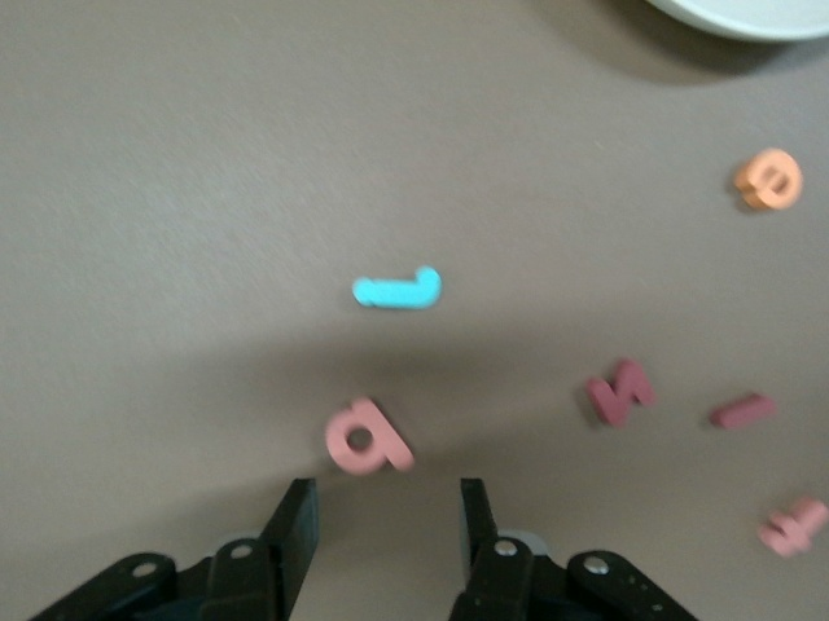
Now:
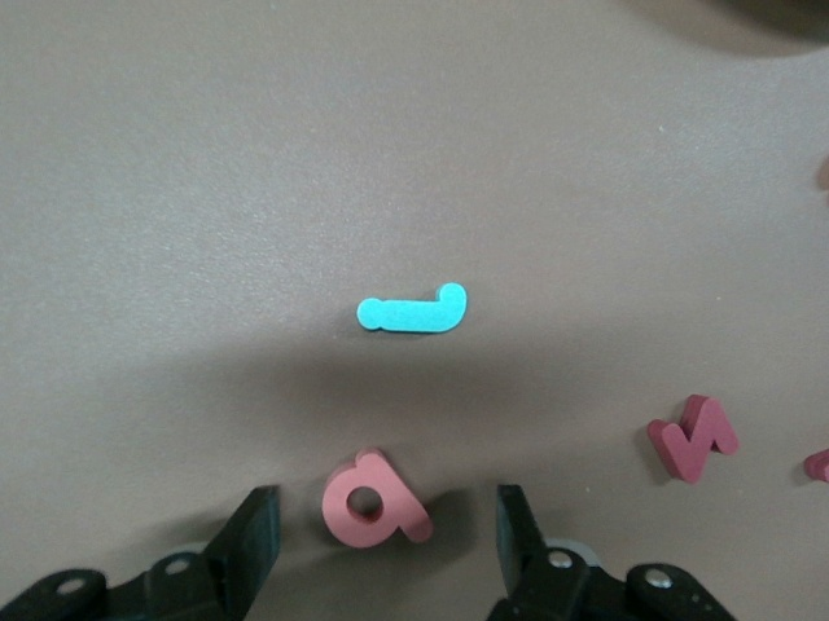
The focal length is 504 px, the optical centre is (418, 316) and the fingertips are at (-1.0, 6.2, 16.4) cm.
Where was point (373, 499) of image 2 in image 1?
[366, 437]
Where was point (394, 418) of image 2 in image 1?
[383, 375]
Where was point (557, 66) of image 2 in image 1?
[514, 93]
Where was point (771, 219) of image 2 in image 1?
[687, 218]
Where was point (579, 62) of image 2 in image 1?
[532, 90]
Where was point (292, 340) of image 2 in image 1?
[303, 314]
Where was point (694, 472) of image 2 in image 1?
[620, 420]
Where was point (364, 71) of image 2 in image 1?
[358, 98]
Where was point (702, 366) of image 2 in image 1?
[628, 335]
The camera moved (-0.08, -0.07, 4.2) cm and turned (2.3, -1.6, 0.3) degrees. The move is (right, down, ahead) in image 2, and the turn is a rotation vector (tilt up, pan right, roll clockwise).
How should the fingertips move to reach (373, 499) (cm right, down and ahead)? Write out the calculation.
Match in image 1: (366, 437)
Lens distortion: small
With the camera's turn undone = (366, 437) rotated by (-2.3, 1.6, -0.3) degrees = (380, 459)
Parallax in y = 459 - 499 = -40 px
Pixels from centre = 459 - 316 = 143 px
Depth = (focal length * move down - pixels from centre * move ahead) / parallax = (504 * (-0.07) - 143 * 4.2) / (-40) = (-35.28 - 600.6) / (-40) = -635.88 / (-40) = 15.9 cm
Right of the camera = (x - centre x) * depth / focal length = (373 - 418) * 15.9 / 504 = -1.4 cm
Down from the camera = (y - centre y) * depth / focal length = (499 - 316) * 15.9 / 504 = 5.8 cm
From the fingertips = (right, down, depth) - fingertips = (-1.4, 5.8, 15.9) - (-1.0, 6.2, 16.4) = (-0.4, -0.4, -0.5) cm
Would closing now pinch that exact spot? yes
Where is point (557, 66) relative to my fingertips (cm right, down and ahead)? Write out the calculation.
Match in image 1: (514, 93)
Lens distortion: small
With the camera's turn undone = (514, 93) rotated by (-2.3, 1.6, -0.3) degrees = (526, 115)
Parallax in y = 115 - 66 = 49 px
Pixels from centre = 115 - 316 = -201 px
Depth = (focal length * move down - pixels from centre * move ahead) / parallax = (504 * (-0.07) - (-201) * 4.2) / 49 = (-35.28 - (-844.2)) / 49 = 808.92 / 49 = 16.5 cm
Right of the camera = (x - centre x) * depth / focal length = (557 - 418) * 16.5 / 504 = 4.6 cm
Down from the camera = (y - centre y) * depth / focal length = (66 - 316) * 16.5 / 504 = -8.2 cm
From the fingertips = (right, down, depth) - fingertips = (4.6, -8.2, 16.5) - (-1.0, 6.2, 16.4) = (5.6, -14.4, 0.1) cm
Would closing now pinch that exact spot? no
